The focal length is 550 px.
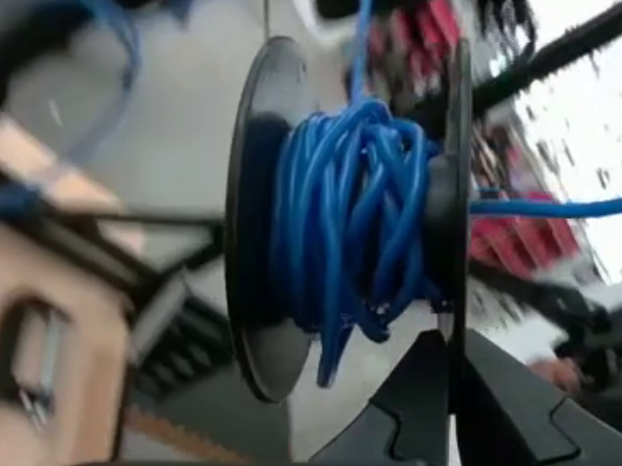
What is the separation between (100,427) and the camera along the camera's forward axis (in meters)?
0.741

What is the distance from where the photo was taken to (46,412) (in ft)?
2.257

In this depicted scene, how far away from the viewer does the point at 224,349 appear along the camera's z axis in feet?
3.373

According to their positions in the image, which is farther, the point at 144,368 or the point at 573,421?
the point at 144,368

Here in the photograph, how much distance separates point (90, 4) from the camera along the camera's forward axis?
0.568 metres

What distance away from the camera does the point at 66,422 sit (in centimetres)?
70.5

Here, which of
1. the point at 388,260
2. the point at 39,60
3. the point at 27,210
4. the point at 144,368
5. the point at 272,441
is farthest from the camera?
the point at 272,441

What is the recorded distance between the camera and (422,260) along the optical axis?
0.106 m

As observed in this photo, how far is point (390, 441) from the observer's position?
6.1cm

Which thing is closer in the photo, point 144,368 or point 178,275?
point 178,275

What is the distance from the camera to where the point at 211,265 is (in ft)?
2.838

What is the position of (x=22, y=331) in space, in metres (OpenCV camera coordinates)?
(-0.346, 0.121, 0.717)

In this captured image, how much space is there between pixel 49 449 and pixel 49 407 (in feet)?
0.162

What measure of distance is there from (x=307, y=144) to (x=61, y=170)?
2.825ft

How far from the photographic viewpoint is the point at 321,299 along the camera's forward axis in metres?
0.112

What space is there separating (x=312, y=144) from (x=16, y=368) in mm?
686

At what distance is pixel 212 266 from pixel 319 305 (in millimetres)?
768

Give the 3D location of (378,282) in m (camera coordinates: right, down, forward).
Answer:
(0.014, 0.010, 0.107)

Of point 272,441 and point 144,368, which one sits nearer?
point 144,368

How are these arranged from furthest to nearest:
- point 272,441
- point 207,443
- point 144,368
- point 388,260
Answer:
point 272,441, point 207,443, point 144,368, point 388,260

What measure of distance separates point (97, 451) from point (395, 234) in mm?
730

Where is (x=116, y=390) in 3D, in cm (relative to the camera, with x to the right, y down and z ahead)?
(-26.4, 21.8, 79.0)

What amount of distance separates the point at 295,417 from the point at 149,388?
1.580 m
